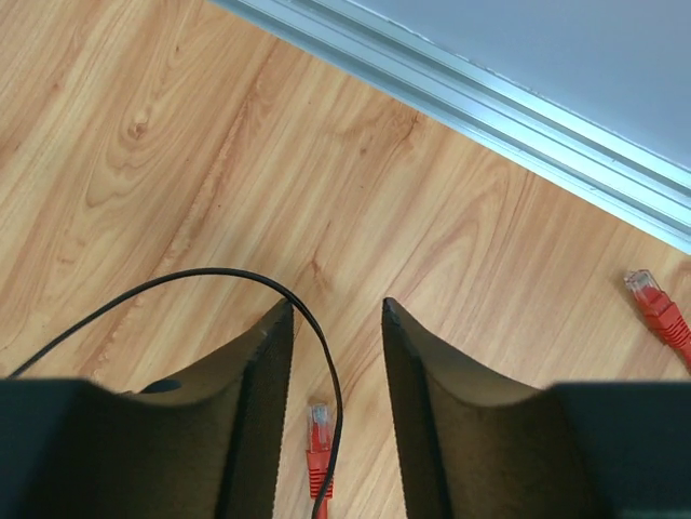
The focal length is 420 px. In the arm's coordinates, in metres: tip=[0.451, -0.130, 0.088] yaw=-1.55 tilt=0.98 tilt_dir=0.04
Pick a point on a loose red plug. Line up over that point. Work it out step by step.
Loose red plug: pixel (320, 433)
Where the gripper would land: (342, 311)
Gap right in the image ≈ -0.011 m
Gap up in the image ≈ -0.061 m
Image right, in the arm's axes = (cos(yaw), sin(yaw)) = (cos(-1.55), sin(-1.55)) = (0.021, -1.000)
Image up, in the arm's axes = (-sin(yaw), cos(yaw)) = (1.000, 0.021)
Move = gap right × image right + gap up × image up = -0.011 × (0.021, -1.000) + (-0.061) × (1.000, 0.021) = (-0.061, 0.010) m
Goal = tip + move = (0.451, -0.130) + (-0.061, 0.010) = (0.390, -0.120) m
Distance to move = √((-0.061)² + 0.010²) = 0.062 m
Lined up to begin with (within 0.02 m)? 0.062 ≥ 0.02, so no
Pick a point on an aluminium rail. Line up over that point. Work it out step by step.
Aluminium rail: pixel (486, 97)
Where the gripper would land: (342, 311)
Gap right in the image ≈ 0.079 m
Gap up in the image ≈ 0.117 m
Image right, in the arm's axes = (cos(yaw), sin(yaw)) = (cos(-1.55), sin(-1.55)) = (0.021, -1.000)
Image up, in the arm's axes = (-sin(yaw), cos(yaw)) = (1.000, 0.021)
Move = gap right × image right + gap up × image up = 0.079 × (0.021, -1.000) + 0.117 × (1.000, 0.021) = (0.119, -0.077) m
Goal = tip + move = (0.451, -0.130) + (0.119, -0.077) = (0.570, -0.207) m
Distance to move = √(0.119² + (-0.077)²) = 0.142 m
Lined up to begin with (within 0.02 m)? 0.142 ≥ 0.02, so no
